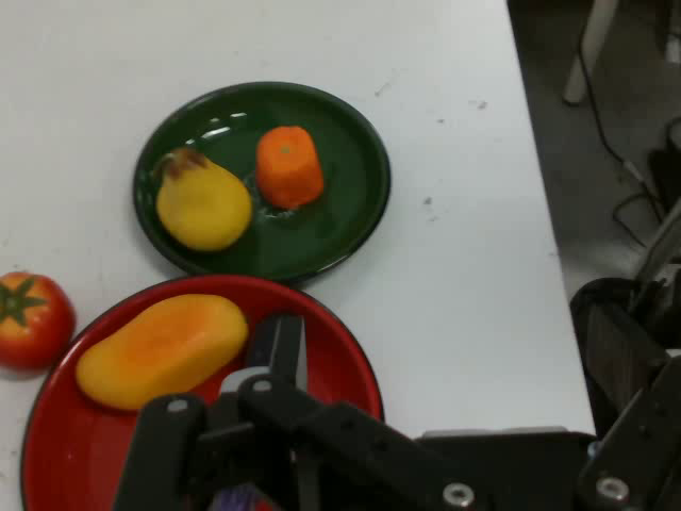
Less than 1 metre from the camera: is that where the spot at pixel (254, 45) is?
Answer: Yes.
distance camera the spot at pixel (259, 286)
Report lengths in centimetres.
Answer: 48.4
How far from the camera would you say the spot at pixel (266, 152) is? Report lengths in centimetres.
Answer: 52.5
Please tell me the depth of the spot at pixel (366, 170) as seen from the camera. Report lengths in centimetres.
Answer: 55.8
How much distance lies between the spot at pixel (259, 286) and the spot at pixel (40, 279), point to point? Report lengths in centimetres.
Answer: 15.9
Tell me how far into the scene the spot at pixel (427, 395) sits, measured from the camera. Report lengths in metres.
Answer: 0.473
